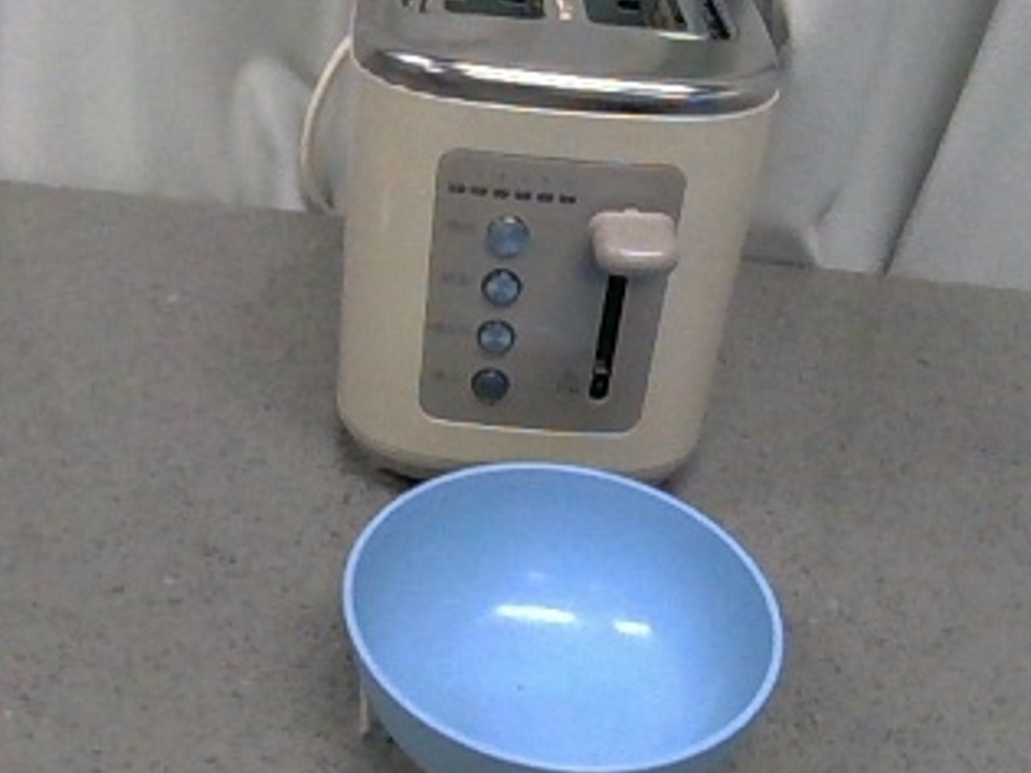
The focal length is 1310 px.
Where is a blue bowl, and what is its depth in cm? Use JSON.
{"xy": [571, 640], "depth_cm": 46.1}
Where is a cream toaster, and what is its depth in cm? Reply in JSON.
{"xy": [564, 67], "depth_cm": 43.4}
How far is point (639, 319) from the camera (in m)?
0.474
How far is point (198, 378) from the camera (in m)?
0.599
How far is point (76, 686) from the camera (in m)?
0.436
